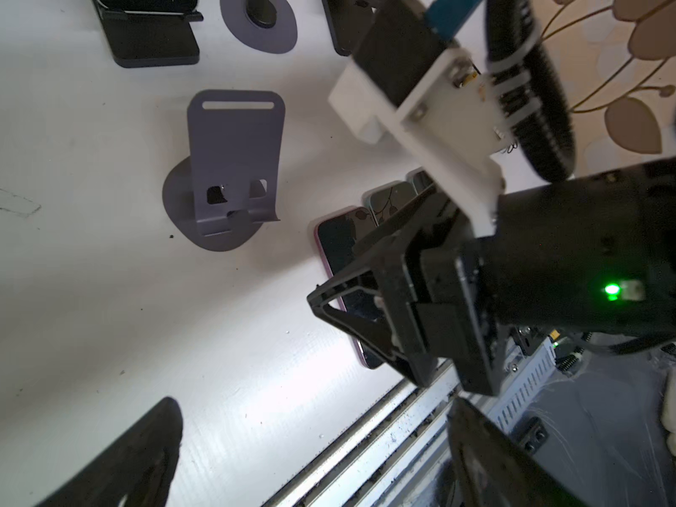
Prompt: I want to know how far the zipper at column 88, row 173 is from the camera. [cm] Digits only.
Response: can't see any zipper

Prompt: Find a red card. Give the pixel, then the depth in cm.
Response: red card not found

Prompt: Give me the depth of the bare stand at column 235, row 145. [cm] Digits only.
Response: 16.7

